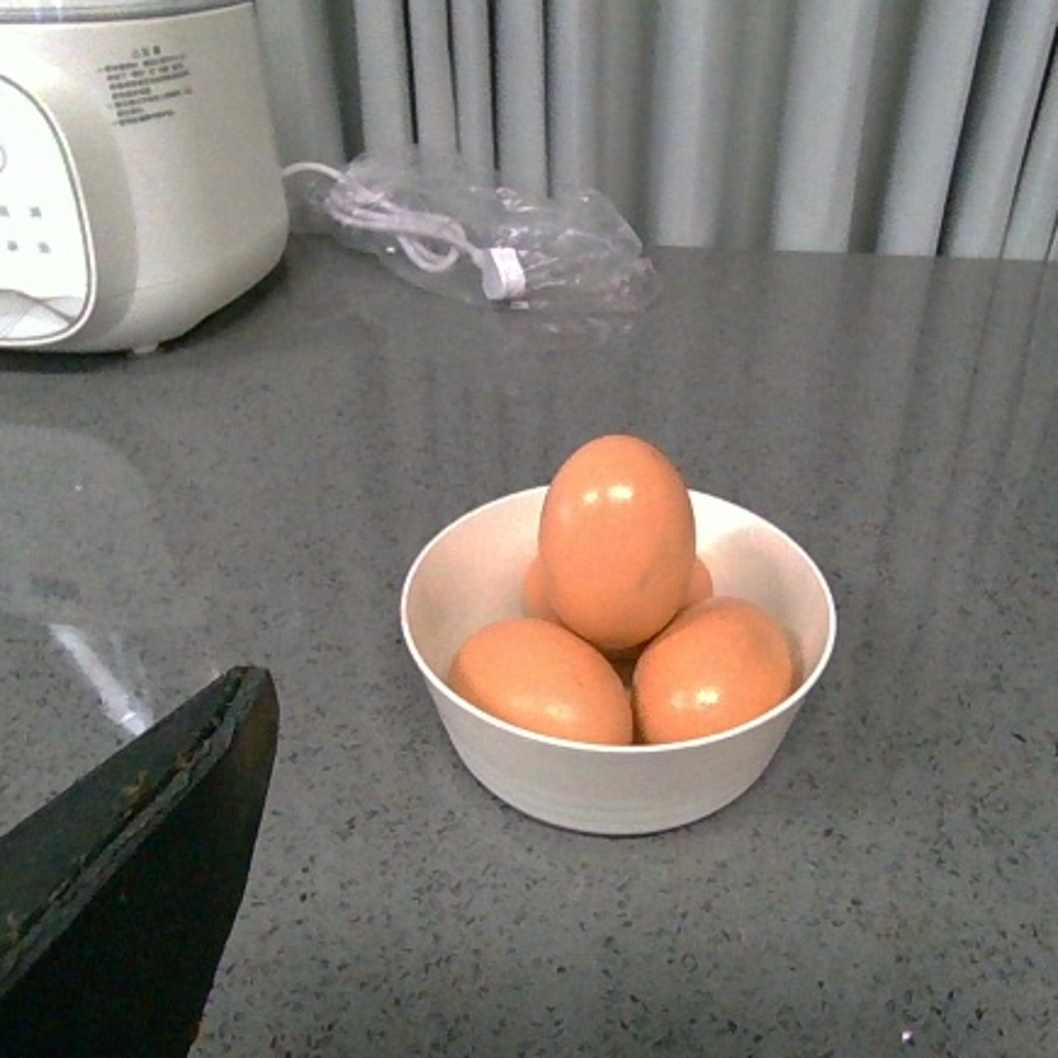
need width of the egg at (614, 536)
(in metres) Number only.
0.042

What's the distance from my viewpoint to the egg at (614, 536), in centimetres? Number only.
24.9

